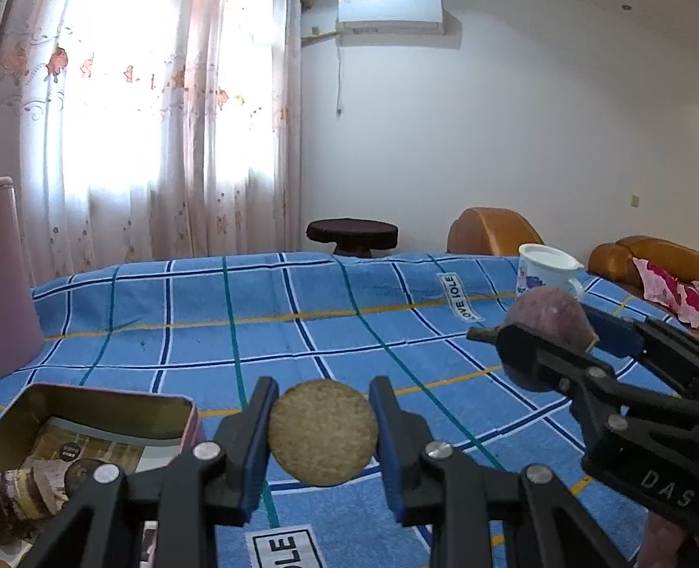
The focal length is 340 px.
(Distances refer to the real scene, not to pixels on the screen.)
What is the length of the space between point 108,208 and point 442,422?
4.081 feet

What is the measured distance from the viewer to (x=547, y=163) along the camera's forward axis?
7.179ft

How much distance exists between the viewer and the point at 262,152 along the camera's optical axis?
2.006 m

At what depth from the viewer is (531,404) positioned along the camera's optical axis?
262 millimetres

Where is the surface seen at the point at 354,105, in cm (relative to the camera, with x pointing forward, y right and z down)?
(237.7, 6.2, -138.4)

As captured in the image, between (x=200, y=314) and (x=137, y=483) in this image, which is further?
(x=200, y=314)

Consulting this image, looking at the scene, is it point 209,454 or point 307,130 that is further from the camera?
point 307,130

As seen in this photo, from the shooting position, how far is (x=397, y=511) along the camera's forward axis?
0.068m

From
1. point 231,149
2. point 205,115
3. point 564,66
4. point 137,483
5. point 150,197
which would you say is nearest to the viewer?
point 137,483

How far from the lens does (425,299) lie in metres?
0.464

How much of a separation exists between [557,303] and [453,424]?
0.155 m

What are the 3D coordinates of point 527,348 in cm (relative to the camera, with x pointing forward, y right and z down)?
(12.4, 7.3, 2.5)

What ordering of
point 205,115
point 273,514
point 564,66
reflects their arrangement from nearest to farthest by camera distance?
point 273,514 < point 205,115 < point 564,66

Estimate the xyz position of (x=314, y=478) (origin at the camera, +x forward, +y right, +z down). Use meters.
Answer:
(0.086, -0.009, 0.056)

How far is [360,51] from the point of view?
7.309 feet

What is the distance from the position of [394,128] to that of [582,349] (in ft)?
8.430

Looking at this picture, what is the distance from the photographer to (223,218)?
5.498 feet

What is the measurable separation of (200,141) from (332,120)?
1.347 metres

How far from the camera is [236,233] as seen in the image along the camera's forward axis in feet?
6.020

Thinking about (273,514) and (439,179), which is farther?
(439,179)

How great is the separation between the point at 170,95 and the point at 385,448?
1506 millimetres

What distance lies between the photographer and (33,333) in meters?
0.269

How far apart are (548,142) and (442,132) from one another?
0.861 m
